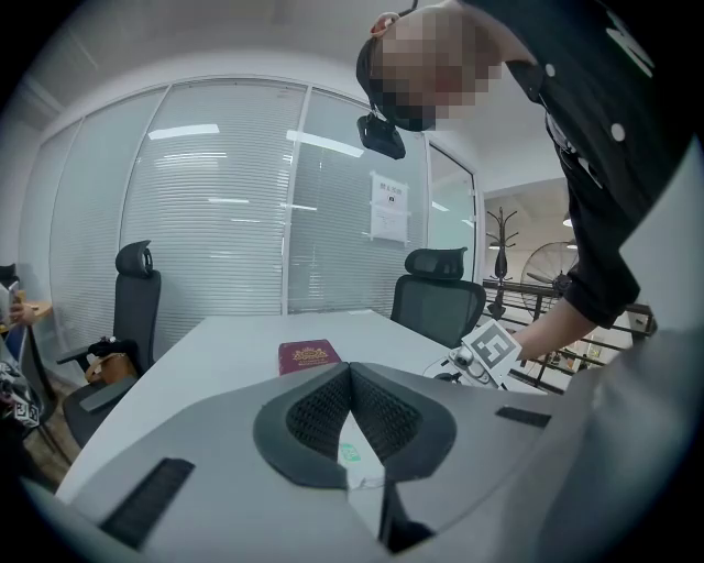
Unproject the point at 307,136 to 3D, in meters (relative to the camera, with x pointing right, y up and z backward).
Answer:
(-0.247, 0.874, -0.796)

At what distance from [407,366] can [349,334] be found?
0.280 m

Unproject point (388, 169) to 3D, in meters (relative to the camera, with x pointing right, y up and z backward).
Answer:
(0.288, 0.794, -1.028)

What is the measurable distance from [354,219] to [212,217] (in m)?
0.819

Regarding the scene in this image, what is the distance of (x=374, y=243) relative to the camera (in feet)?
3.560

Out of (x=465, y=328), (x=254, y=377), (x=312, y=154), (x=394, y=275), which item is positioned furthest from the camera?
(x=394, y=275)

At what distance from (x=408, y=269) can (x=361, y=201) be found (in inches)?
20.79

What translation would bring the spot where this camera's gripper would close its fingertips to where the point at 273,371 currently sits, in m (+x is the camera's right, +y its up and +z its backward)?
(-0.210, -0.190, -0.282)

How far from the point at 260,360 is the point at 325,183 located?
95.2 centimetres

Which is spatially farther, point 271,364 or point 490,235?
point 490,235

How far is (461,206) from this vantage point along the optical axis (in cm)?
143.5

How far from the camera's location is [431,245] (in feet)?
4.231

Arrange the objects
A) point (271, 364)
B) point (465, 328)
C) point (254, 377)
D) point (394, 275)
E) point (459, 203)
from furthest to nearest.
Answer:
point (459, 203), point (394, 275), point (465, 328), point (271, 364), point (254, 377)

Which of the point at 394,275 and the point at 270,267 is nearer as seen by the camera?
the point at 270,267

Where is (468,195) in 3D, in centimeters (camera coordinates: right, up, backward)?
(131.5, 94.8, -146.3)

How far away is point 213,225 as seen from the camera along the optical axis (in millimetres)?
711

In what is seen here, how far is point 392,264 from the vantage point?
45.85 inches

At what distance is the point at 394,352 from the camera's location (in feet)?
1.784

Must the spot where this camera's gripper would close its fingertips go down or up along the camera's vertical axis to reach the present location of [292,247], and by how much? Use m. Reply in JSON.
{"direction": "up", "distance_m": 0.242}

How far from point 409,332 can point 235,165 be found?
1250mm

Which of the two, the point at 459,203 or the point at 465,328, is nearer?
the point at 465,328

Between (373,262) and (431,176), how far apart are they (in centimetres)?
94.1

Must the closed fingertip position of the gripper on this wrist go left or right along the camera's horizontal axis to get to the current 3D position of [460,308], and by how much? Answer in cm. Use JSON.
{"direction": "right", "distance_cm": 44.2}

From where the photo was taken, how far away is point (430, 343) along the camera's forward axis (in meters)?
0.604

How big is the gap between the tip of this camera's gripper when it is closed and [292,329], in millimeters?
620

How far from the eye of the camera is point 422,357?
0.508m

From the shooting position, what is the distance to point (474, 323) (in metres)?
0.511
